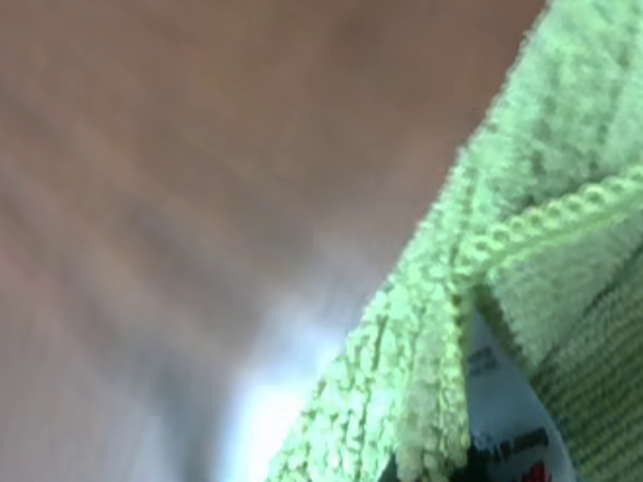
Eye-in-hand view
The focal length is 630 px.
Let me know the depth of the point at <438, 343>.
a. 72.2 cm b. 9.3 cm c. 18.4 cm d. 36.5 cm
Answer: b
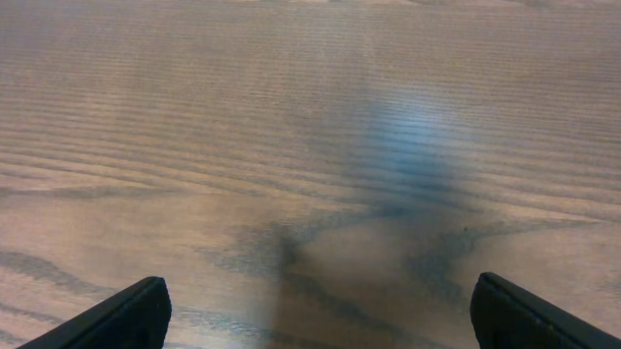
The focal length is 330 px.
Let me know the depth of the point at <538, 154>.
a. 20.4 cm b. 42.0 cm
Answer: a
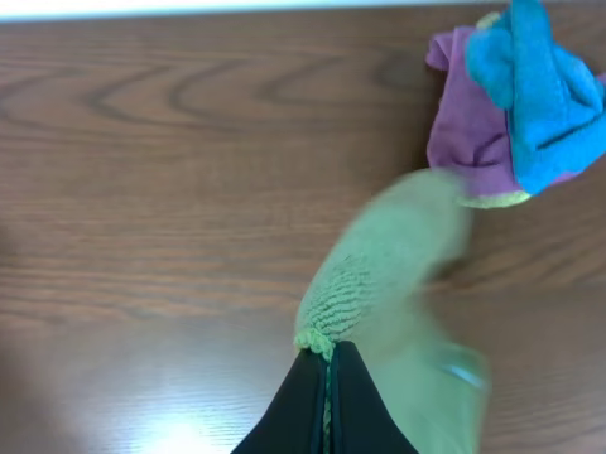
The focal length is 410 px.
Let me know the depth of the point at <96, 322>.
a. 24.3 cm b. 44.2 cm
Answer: b
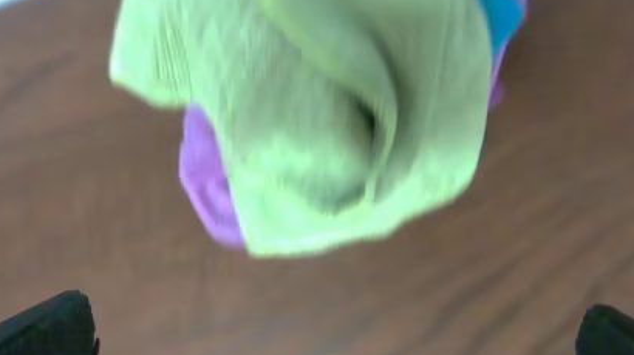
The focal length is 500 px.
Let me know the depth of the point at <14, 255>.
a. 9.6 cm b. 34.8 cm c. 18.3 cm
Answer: b
